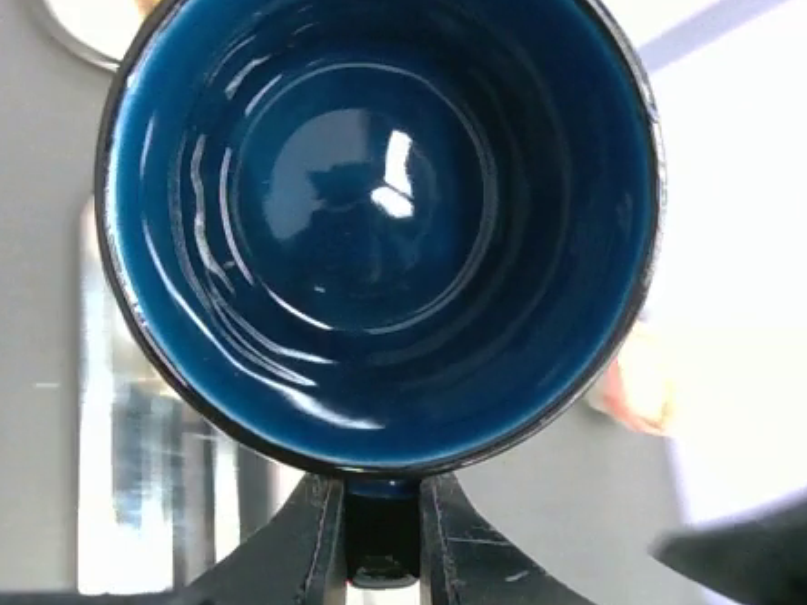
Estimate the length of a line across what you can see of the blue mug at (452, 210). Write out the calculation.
Physical size ≈ 8.4 cm
Opposite edges: (99, 210), (660, 210)
Apparent size = 660 - 99 = 561 px
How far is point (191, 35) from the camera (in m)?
0.104
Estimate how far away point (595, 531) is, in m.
0.686
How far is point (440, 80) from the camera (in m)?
0.128
